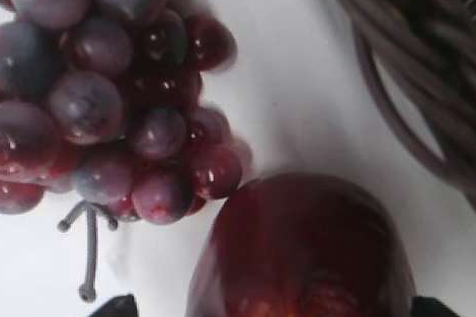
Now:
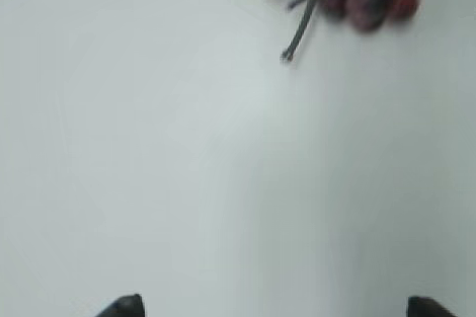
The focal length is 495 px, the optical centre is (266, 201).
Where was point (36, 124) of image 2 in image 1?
out of view
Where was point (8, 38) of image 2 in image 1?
out of view
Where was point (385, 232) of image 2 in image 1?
out of view
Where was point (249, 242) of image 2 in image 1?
out of view
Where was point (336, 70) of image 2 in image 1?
out of view
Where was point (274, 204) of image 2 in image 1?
out of view
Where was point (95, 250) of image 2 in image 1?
out of view
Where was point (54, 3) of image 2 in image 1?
out of view
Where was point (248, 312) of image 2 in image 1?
out of view
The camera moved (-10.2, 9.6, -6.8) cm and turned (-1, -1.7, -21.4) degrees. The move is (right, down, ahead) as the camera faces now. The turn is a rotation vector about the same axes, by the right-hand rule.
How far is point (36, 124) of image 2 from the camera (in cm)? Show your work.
In image 1: out of view, so can't triangulate
Depth by eye ≈ 29.8 cm
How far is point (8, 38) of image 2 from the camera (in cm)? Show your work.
In image 1: out of view, so can't triangulate
Depth by eye ≈ 28.9 cm
